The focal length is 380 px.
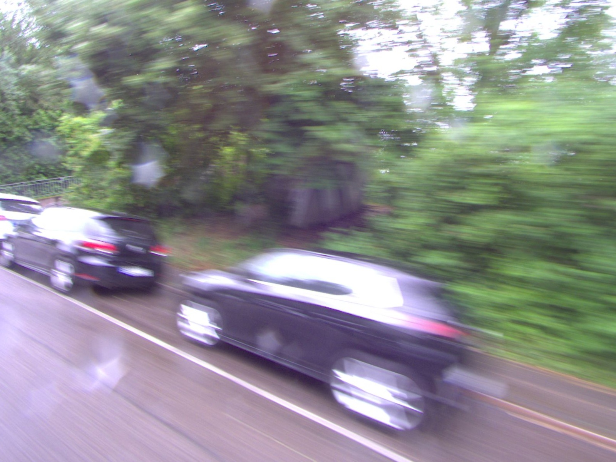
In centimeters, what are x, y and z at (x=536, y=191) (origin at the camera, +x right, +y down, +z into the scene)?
(362, -59, 585)

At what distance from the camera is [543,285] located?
594 centimetres

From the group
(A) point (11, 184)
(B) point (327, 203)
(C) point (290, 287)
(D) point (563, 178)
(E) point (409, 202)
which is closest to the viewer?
(C) point (290, 287)

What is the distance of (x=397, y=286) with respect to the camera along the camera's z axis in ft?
11.4

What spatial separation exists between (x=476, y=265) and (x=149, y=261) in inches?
236

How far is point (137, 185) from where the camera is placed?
14.4 m

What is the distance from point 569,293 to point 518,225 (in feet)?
4.42

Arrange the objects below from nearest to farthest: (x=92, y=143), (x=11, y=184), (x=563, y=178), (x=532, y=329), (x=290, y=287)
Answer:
(x=290, y=287) < (x=563, y=178) < (x=532, y=329) < (x=92, y=143) < (x=11, y=184)

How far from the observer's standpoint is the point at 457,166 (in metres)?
7.63

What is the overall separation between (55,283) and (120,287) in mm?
1111

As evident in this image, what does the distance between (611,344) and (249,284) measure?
16.9ft

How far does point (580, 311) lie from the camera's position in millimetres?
5753

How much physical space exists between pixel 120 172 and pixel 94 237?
866 centimetres

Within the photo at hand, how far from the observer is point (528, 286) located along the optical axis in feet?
19.2

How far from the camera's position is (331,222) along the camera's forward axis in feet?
44.3

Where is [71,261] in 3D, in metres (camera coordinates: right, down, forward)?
(-3.86, 0.49, 6.37)

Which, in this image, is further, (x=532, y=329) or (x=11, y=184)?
(x=11, y=184)

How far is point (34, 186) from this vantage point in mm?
19853

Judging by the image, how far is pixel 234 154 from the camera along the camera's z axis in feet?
57.9

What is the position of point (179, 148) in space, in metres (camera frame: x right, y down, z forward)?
(-4.90, -3.03, 14.87)

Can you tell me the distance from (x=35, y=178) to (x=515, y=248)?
2194cm

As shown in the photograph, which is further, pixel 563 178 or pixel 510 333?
pixel 510 333

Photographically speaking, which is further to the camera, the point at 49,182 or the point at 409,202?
the point at 49,182
